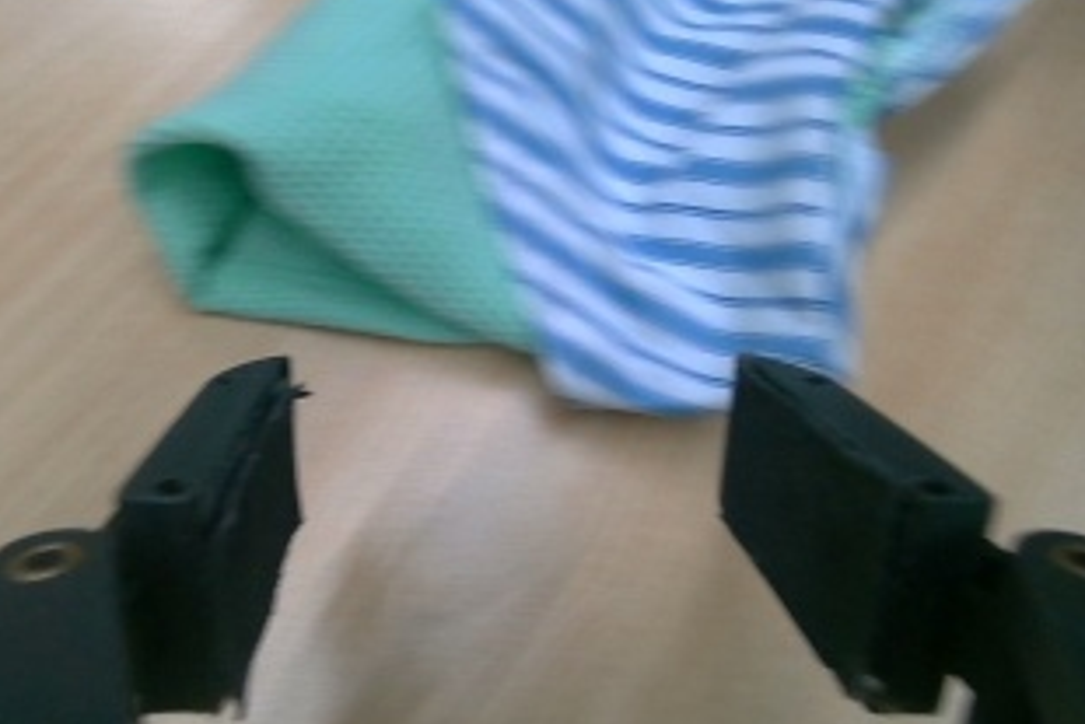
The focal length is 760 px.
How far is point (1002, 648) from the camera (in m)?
0.063
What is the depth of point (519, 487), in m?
0.143
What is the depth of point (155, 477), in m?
0.071
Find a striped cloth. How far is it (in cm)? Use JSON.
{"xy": [684, 75], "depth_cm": 18.1}
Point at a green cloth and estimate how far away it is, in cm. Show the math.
Location: (320, 222)
Edges: (131, 174), (462, 147)
Apparent span = √((462 - 131)² + (174 - 147)²) = 332 px
Physical span ≈ 6.8 cm
Depth = focal length · physical span / apparent span = 760 · 6.8 / 332 = 15.6 cm
